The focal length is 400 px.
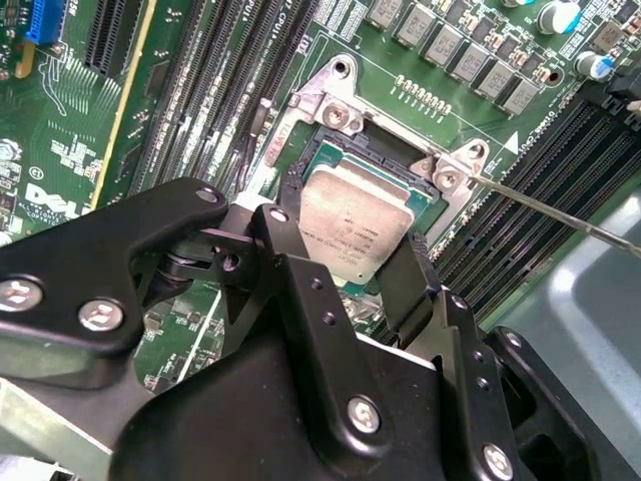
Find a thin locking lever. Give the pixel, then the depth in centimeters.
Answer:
(561, 214), 10.3 centimeters

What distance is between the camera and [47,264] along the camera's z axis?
0.217 ft

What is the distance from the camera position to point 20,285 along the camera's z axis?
61 millimetres

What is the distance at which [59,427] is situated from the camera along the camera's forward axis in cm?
5.5

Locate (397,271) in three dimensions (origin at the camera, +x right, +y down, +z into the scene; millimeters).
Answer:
(28, 12, 144)

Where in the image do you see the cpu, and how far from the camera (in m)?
(361, 214), 0.143 m

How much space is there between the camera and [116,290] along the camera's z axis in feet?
0.22

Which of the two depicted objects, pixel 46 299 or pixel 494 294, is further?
pixel 494 294

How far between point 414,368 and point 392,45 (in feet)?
0.32

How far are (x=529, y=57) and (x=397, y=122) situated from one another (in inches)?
1.79

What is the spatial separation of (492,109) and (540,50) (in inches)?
0.86

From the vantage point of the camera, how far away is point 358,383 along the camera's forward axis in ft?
0.22

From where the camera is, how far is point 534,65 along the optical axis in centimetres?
12.7

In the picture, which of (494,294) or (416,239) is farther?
(494,294)

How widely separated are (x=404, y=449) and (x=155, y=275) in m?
0.07

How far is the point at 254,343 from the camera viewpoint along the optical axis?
78mm

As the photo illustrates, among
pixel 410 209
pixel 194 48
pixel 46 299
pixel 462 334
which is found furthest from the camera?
pixel 410 209

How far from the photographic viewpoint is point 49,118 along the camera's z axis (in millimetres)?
138

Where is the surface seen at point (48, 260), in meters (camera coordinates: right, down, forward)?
(-0.046, 0.004, 0.067)
